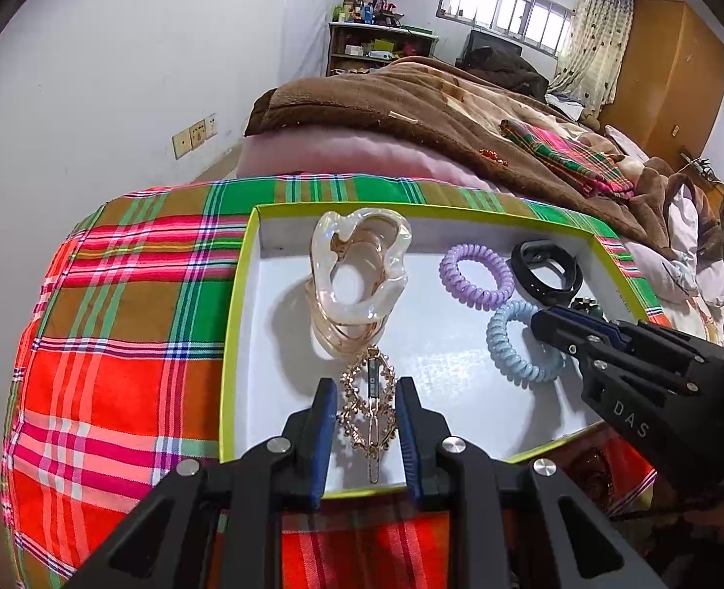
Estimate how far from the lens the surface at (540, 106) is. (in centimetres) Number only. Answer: 118.9
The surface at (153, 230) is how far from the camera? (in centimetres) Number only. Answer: 18.9
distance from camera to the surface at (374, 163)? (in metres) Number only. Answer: 0.362
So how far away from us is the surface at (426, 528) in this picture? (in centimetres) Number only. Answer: 9.9
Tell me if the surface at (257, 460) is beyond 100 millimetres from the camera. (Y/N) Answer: N.
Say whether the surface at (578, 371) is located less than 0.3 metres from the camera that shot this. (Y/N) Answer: Y.
